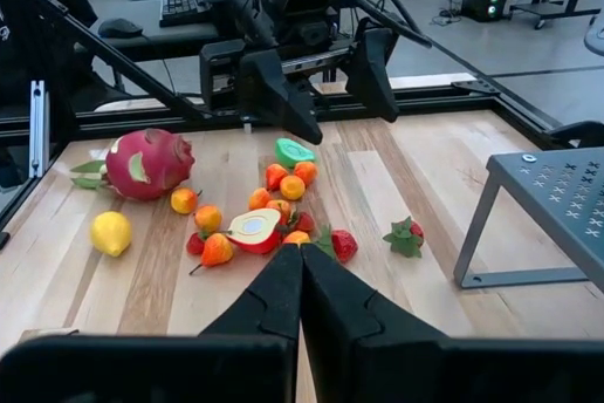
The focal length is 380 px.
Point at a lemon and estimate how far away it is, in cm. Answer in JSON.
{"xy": [111, 225], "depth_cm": 40.4}
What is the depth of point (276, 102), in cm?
28.9
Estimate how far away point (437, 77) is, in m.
0.742
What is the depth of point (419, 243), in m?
0.381
